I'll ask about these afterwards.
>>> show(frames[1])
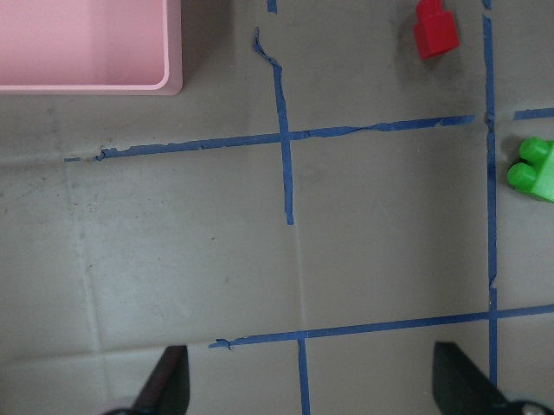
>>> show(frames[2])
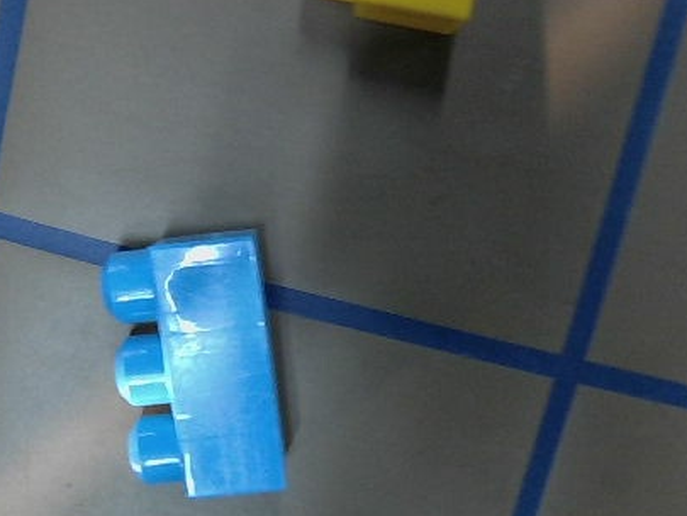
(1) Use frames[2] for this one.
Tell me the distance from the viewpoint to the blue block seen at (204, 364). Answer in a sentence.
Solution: The distance from the camera to the blue block seen at (204, 364) comes out to 274 mm.
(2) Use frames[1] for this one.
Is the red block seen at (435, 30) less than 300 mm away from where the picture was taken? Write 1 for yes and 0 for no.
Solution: 0
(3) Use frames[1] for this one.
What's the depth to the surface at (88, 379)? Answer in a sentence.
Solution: From the lens, the surface at (88, 379) is about 491 mm away.
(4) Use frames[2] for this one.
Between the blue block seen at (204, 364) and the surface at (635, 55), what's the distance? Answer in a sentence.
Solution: The distance from the blue block seen at (204, 364) to the surface at (635, 55) is 196 mm.
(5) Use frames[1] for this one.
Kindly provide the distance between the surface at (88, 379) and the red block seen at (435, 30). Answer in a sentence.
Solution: A straight line from the surface at (88, 379) to the red block seen at (435, 30) would be 568 mm long.
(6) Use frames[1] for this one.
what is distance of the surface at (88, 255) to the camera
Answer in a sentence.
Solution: The camera depth at the surface at (88, 255) is 470 mm.
